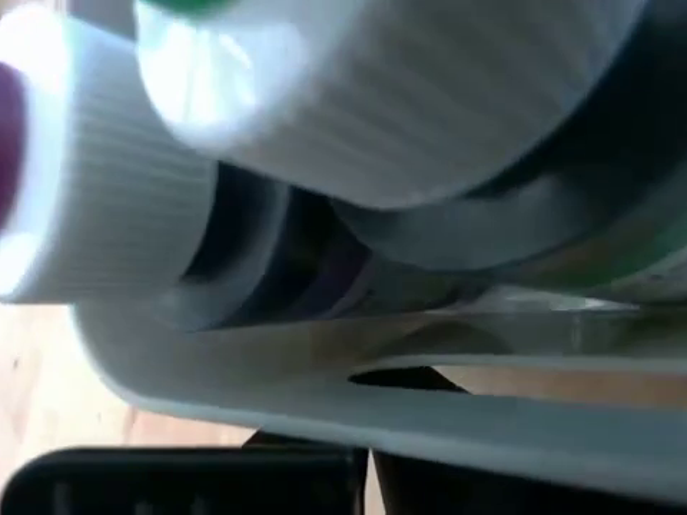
Q1. please estimate depth for the surface at (x=318, y=406)
I need it in mm. Just the number.
A1. 68

Q2. please estimate depth for the surface at (x=226, y=429)
I need it in mm. Just the number.
A2. 170

Q3. please estimate depth for the surface at (x=421, y=375)
I need it in mm. Just the number.
A3. 82

